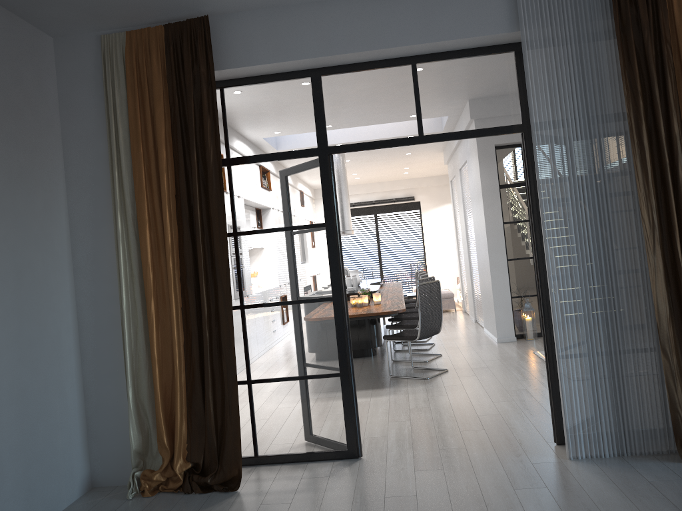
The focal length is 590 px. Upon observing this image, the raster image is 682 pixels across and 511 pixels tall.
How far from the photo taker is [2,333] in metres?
3.25

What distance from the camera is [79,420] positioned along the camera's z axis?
3.91 metres

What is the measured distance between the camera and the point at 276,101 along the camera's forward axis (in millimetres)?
4129

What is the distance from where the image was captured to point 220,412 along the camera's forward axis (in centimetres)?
376

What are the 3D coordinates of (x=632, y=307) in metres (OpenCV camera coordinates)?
(1.79, 0.42, 3.63)

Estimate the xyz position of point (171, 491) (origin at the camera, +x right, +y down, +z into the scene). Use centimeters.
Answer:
(-107, 159, 372)

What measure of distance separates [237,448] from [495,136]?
5890mm

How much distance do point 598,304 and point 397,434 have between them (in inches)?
70.2

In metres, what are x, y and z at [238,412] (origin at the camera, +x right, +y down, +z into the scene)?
(-0.63, 1.07, 3.66)

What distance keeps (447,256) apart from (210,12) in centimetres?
1319

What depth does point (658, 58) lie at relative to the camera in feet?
11.9

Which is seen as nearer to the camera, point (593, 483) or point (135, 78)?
point (593, 483)

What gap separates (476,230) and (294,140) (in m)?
5.47

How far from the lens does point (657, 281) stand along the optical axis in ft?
11.4

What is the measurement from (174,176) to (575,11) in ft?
9.10

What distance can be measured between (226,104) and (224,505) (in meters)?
2.61

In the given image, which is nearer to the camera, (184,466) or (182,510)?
(182,510)

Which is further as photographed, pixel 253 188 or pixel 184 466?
pixel 253 188

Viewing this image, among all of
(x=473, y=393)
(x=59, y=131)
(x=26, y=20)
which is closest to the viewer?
(x=26, y=20)

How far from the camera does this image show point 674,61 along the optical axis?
3.61m

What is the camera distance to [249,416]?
4.11 meters

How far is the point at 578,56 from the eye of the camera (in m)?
3.68

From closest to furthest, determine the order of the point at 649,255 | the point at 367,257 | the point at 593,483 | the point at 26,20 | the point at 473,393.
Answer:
the point at 593,483
the point at 649,255
the point at 26,20
the point at 473,393
the point at 367,257
